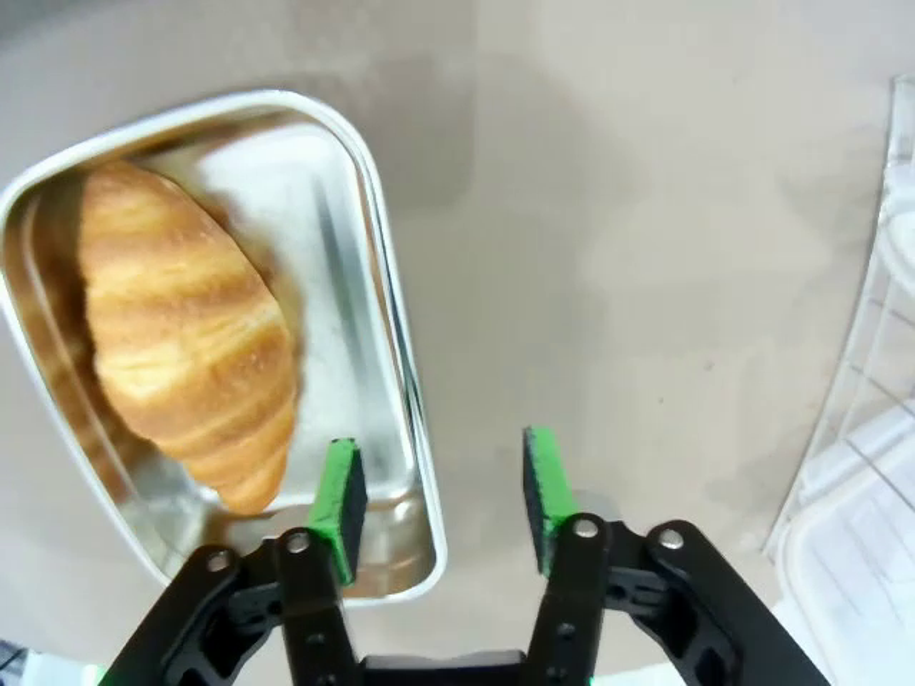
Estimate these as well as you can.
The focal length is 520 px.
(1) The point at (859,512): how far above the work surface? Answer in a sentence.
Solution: It's 1.9 inches up.
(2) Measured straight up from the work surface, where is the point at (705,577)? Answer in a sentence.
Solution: It's 5.0 inches up.
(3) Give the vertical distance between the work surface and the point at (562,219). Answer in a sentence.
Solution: Its height is 0.0 inches.
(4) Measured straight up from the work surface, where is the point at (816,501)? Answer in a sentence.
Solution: Its height is 1.6 inches.
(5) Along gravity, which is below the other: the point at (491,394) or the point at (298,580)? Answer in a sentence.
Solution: The point at (491,394) is lower.
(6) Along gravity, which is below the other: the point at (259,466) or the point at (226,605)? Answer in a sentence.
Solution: The point at (259,466) is lower.
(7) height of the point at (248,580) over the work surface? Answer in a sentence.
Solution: It's 4.6 inches up.
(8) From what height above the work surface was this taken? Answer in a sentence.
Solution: It's 7.0 inches up.
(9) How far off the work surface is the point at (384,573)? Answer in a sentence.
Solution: Its height is 1.6 inches.
